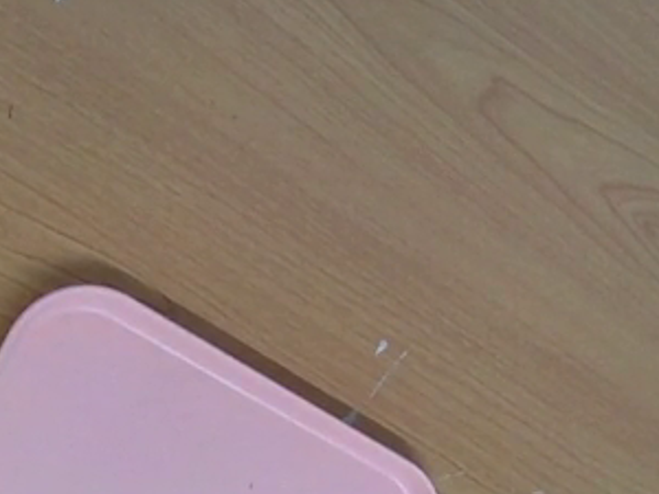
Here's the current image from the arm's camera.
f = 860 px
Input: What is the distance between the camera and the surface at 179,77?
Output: 14.4 inches.
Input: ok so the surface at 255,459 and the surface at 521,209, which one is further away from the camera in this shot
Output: The surface at 521,209.
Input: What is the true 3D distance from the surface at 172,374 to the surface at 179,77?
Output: 4.9 inches.
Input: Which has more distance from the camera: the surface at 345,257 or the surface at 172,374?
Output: The surface at 345,257.
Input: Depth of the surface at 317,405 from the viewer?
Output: 15.0 inches.
